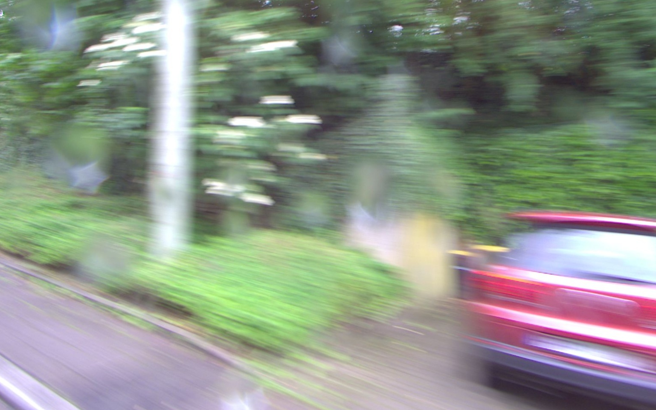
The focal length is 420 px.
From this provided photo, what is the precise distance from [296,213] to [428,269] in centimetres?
246

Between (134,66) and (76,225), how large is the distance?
243cm

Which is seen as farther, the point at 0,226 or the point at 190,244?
the point at 0,226

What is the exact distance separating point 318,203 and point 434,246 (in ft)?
7.58

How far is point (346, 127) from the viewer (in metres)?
6.71

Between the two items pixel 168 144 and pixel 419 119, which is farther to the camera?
pixel 419 119

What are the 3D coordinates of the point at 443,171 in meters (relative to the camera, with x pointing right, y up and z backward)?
(2.18, 0.60, -7.92)

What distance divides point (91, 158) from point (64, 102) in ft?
7.96

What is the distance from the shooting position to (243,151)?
17.3 feet

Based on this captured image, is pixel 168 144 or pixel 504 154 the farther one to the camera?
pixel 504 154

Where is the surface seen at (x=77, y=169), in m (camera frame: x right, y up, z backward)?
(-6.05, 0.83, -10.22)

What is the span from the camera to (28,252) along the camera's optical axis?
542 centimetres

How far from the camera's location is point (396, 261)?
20.1 feet

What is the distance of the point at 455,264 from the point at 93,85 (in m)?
7.34

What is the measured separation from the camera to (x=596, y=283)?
2.95 meters

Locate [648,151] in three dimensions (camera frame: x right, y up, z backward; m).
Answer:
(5.57, 0.88, -7.27)

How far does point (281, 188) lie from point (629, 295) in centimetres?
495

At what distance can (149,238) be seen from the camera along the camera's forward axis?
17.5 feet

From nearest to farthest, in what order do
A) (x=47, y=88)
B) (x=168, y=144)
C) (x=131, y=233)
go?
(x=168, y=144) → (x=131, y=233) → (x=47, y=88)

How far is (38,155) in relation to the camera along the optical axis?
11626mm

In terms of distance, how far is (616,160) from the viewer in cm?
744

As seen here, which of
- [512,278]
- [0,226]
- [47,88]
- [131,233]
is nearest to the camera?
[512,278]

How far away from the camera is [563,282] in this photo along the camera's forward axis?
308 centimetres
